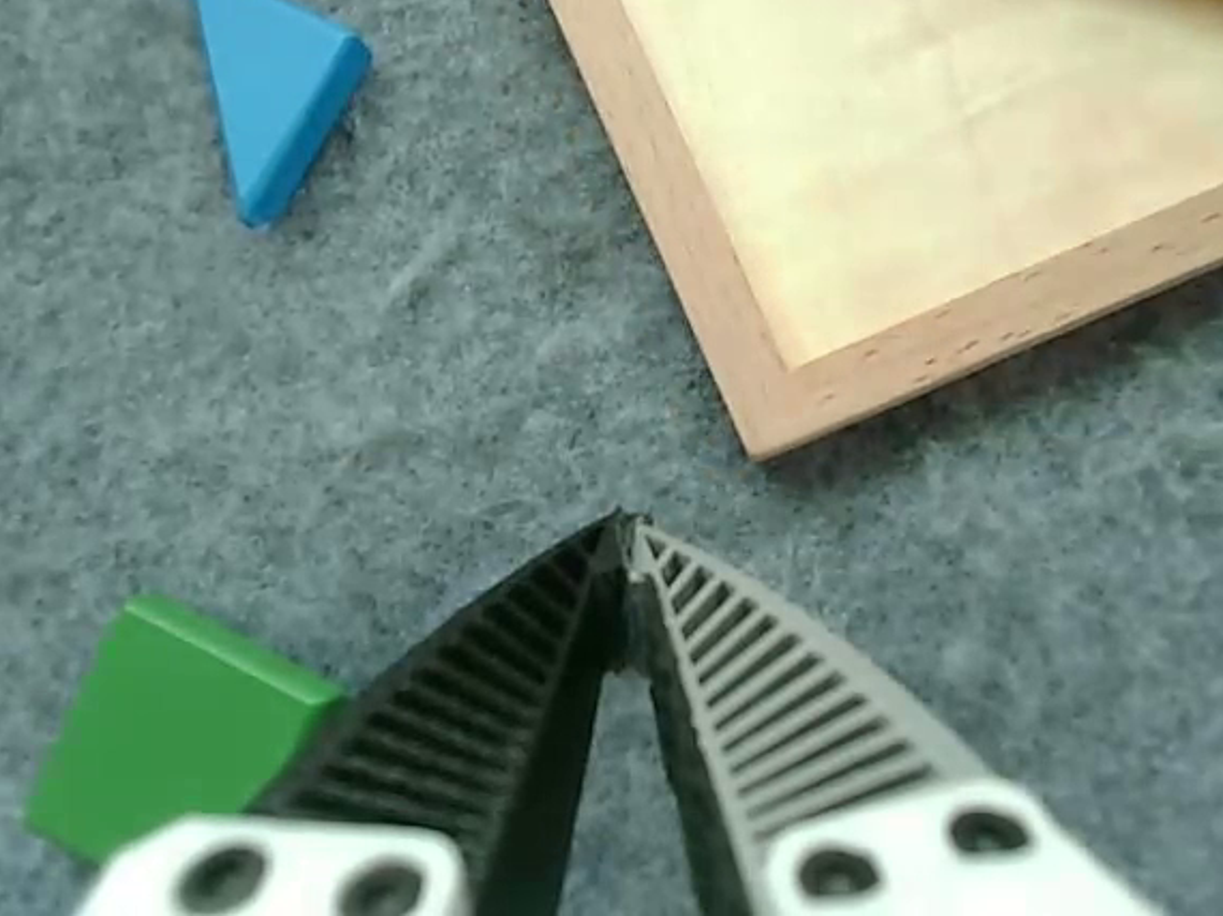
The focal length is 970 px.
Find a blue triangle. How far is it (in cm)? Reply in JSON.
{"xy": [288, 67], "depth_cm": 15.0}
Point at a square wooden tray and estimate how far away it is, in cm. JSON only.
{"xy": [919, 142], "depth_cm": 14.0}
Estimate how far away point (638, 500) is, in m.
0.140
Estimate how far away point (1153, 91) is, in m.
0.136
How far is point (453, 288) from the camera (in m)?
0.149
